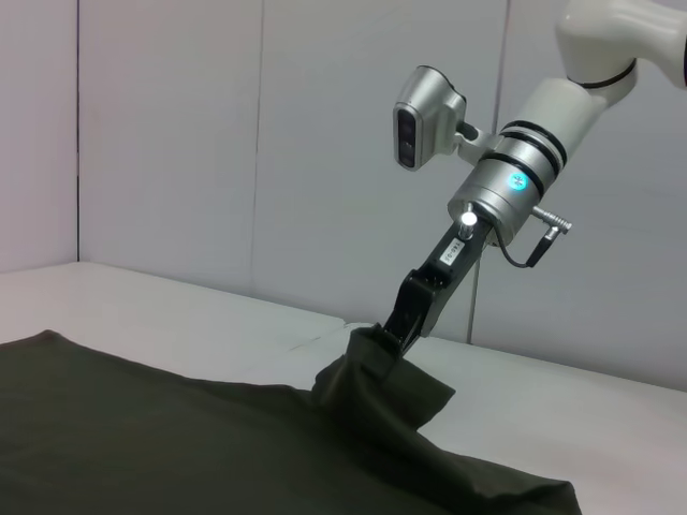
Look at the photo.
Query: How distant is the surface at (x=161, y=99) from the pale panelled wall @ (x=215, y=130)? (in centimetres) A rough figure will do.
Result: Roughly 12 cm.
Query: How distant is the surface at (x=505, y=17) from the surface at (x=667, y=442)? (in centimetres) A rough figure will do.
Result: Roughly 53 cm.
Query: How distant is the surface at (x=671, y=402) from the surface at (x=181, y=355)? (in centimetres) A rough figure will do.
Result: Roughly 57 cm.
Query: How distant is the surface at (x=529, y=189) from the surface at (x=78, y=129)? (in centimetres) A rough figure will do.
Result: Roughly 92 cm.
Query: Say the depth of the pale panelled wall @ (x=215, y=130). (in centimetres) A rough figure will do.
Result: Roughly 106 cm.
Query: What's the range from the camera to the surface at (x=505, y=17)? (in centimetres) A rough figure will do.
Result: Roughly 84 cm.
